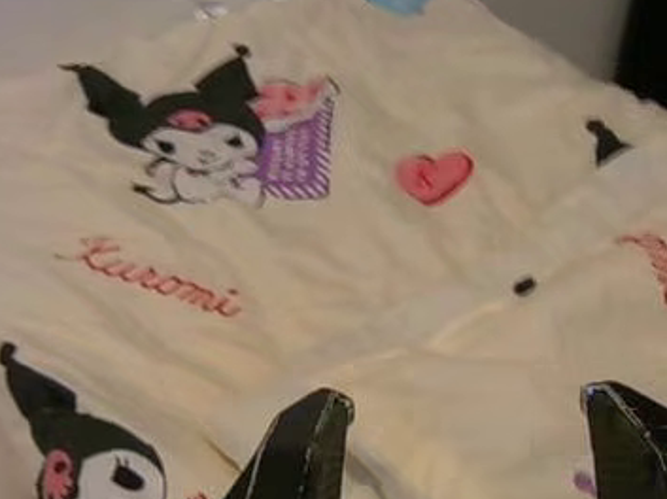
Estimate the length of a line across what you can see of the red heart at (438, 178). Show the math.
Actual size ≈ 6.5 cm
Edges: (399, 183), (469, 175)
Size in the image = √((469 - 399)² + (183 - 175)²) = 70 px
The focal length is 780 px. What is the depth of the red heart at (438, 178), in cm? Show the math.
Depth = focal length × actual size / size in the image = 780 × 6.5 / 70 = 72.4 cm
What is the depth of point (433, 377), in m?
0.47
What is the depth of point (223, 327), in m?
0.59
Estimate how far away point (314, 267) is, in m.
0.64
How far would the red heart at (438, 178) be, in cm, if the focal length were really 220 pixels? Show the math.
Depth = focal length × actual size / size in the image = 220 × 6.5 / 70 = 20.4 cm
